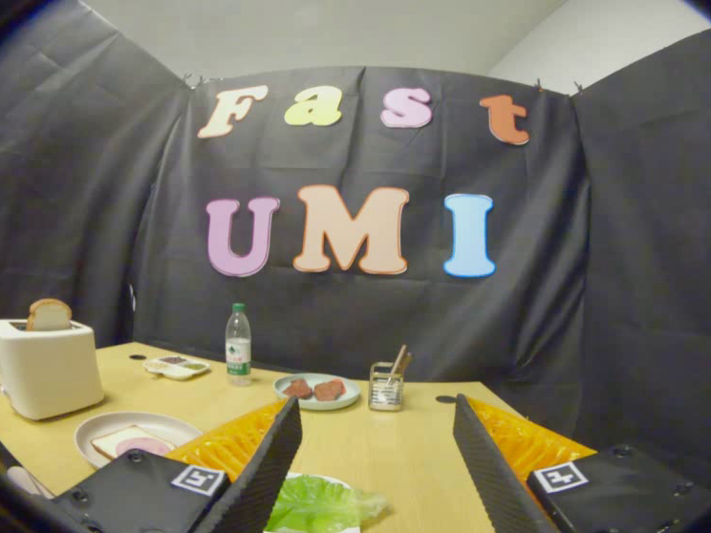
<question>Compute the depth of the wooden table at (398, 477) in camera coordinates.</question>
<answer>Roughly 35.8 cm from the viewpoint.</answer>
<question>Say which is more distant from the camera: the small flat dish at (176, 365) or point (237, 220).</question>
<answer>Point (237, 220) is further away.</answer>
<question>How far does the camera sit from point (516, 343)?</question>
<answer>Point (516, 343) sits about 89.1 cm away.</answer>
